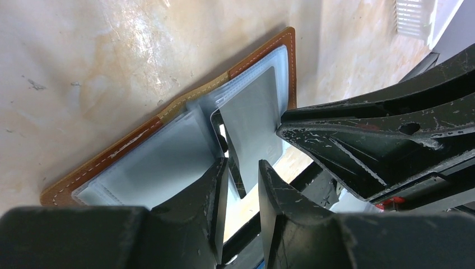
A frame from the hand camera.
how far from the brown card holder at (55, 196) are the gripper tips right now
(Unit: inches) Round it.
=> That's about 4 inches.
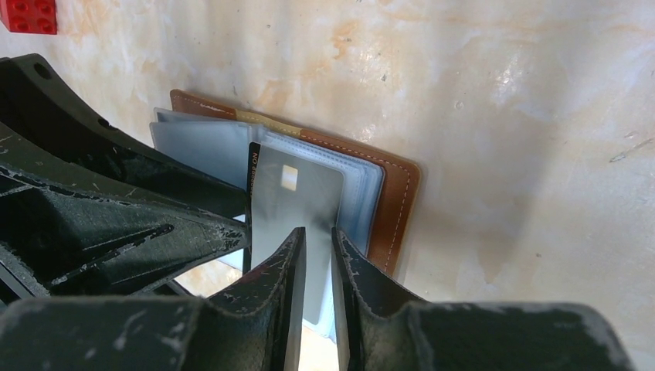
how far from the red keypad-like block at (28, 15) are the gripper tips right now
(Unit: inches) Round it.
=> That's about 12 inches.
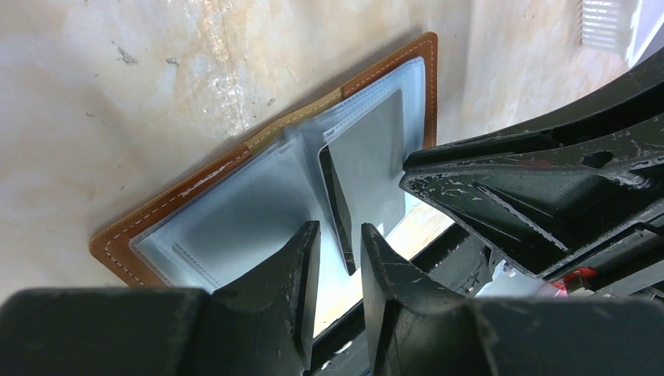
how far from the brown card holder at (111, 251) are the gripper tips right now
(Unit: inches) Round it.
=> That's about 3 inches.
